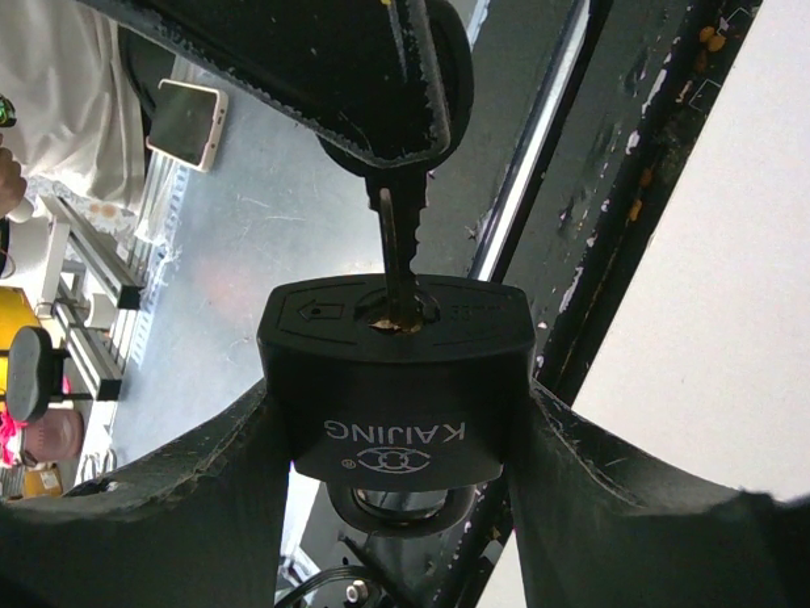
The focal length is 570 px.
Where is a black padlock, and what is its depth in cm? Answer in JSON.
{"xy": [399, 381], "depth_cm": 11.0}
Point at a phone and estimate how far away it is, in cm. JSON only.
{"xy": [188, 122], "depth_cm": 57.6}
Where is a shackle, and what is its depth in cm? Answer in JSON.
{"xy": [399, 511], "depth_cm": 14.1}
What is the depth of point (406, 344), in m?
0.110
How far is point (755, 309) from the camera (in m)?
0.220
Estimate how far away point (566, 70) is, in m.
0.285
